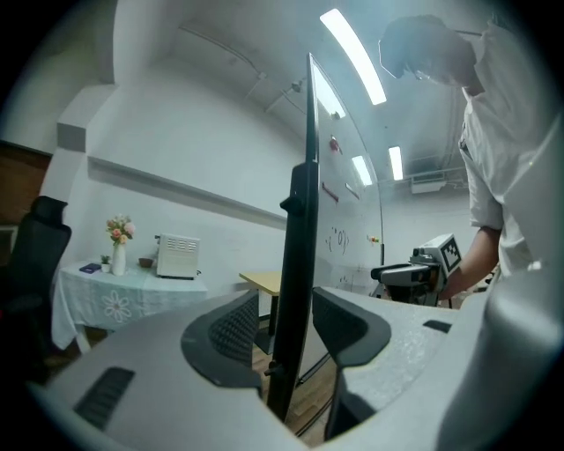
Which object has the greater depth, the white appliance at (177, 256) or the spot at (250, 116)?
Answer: It's the spot at (250, 116).
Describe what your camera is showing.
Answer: My gripper's jaws are on either side of a whiteboard's dark edge in a white-walled room, with a cloth-covered table on the left and a person holding a device on the right.
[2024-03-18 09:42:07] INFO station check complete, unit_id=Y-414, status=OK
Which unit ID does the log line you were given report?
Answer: Y-414
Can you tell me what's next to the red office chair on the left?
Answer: The office chair on the left is black, not red, and a table with a pale cloth is next to it.
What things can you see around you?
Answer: Whiteboard, tables, flowers, office chair, person, ceiling lights
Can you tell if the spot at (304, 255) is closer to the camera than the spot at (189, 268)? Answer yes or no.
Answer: yes
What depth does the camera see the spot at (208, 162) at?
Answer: The spot at (208, 162) sits about 1334 millimetres away.
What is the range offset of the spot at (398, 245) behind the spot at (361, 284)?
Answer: 2846 millimetres.
